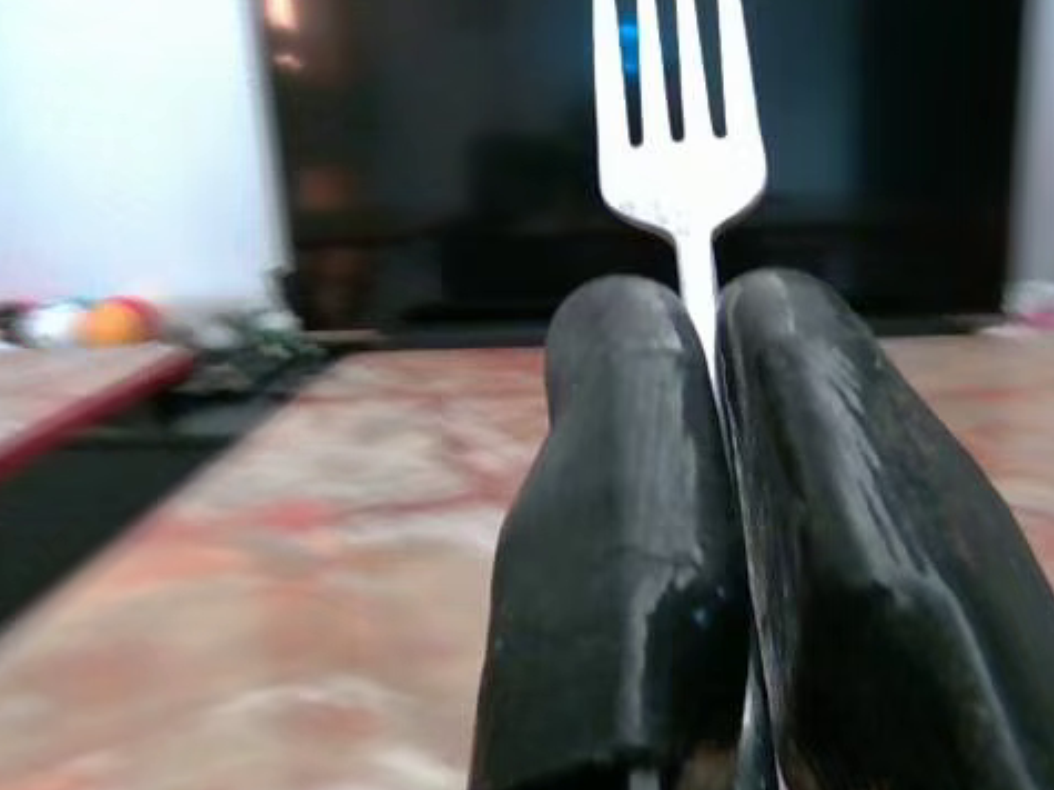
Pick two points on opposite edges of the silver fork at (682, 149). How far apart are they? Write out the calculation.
Physical span ≈ 2.2 cm
Endpoints: (600, 154), (762, 146)
Apparent span = sqrt((762 - 600)^2 + (154 - 146)^2) = 162 px
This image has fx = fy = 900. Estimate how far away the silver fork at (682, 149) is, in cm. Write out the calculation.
Distance from the camera = focal length * physical span / apparent span = 900 * 2.2 / 162 = 12.2 cm
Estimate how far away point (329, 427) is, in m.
0.755
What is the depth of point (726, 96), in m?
0.127
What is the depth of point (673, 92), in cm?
13.0
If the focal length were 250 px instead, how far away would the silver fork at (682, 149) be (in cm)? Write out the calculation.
Distance from the camera = focal length * physical span / apparent span = 250 * 2.2 / 162 = 3.4 cm
